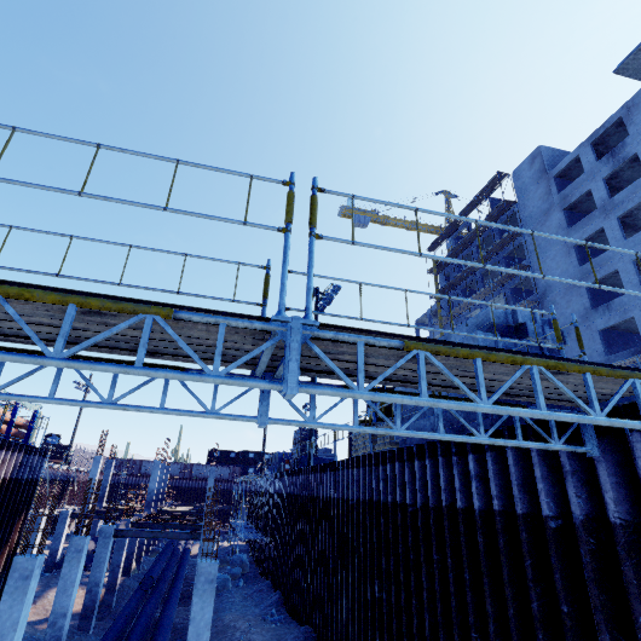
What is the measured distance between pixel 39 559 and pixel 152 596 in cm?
1005

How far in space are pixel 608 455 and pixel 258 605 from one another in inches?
840

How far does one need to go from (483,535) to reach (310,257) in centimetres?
599

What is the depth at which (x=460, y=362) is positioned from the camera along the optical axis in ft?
11.6

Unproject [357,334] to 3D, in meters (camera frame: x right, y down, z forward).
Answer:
(0.28, 0.11, 3.10)

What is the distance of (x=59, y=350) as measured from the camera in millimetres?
2334

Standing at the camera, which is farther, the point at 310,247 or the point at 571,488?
the point at 571,488

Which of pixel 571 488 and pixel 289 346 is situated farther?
pixel 571 488

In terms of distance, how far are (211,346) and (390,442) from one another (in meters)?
10.5

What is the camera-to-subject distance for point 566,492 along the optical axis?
5.37 m

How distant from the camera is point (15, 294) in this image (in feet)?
7.79

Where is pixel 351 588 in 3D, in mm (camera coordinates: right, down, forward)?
(851, 7810, 11542)

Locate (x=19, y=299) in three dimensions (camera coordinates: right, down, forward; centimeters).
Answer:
(-195, -14, 240)

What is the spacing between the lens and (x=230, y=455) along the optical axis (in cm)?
7036

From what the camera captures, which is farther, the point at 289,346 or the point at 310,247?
the point at 310,247

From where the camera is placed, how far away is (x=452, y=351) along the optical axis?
3085 millimetres

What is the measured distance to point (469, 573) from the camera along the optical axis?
22.2ft

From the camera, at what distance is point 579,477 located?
512 cm

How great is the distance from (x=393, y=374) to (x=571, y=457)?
300 cm

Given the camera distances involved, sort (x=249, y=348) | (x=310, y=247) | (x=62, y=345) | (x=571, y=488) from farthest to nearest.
(x=571, y=488)
(x=249, y=348)
(x=310, y=247)
(x=62, y=345)

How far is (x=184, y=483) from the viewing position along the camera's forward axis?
60.1 meters

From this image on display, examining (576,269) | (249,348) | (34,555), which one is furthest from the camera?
(576,269)

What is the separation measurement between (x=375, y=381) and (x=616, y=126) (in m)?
42.8
